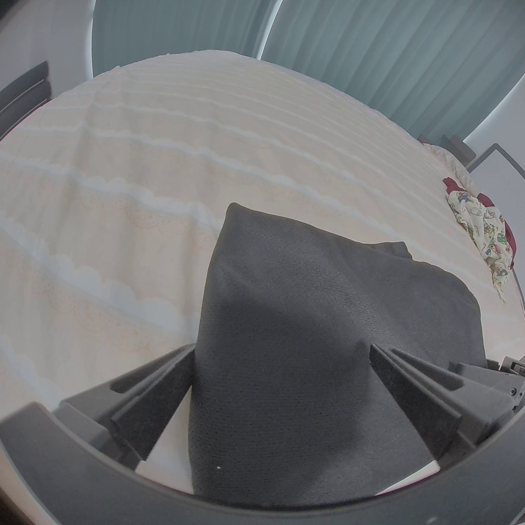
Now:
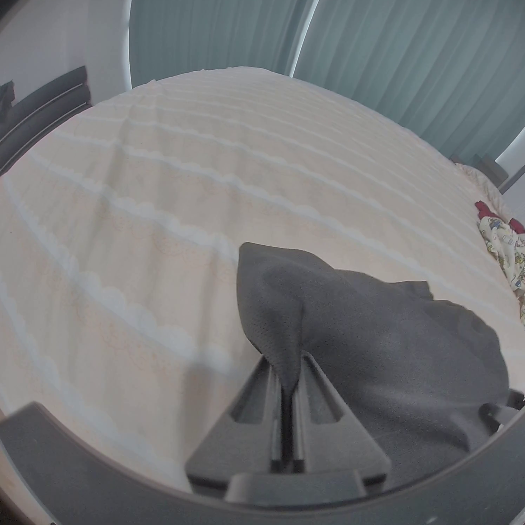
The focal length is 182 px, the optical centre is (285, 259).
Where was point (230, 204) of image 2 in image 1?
[205, 175]
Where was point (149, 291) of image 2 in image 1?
[125, 265]
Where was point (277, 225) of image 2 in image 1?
[254, 193]
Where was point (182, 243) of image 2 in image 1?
[157, 214]
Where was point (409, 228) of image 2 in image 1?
[382, 198]
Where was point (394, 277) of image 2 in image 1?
[372, 240]
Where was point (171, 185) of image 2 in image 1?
[143, 160]
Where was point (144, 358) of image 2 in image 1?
[125, 336]
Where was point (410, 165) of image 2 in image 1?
[380, 142]
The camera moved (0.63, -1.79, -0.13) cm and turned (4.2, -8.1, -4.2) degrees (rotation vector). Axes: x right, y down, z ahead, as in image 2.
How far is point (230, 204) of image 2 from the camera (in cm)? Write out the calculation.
Same point in image 1: (205, 175)
Lens distortion: too large to triangulate
Depth by eye: about 16.2 cm
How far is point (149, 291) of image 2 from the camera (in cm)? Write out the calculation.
Same point in image 1: (125, 265)
Lens distortion: too large to triangulate
Depth by eye: about 10.6 cm
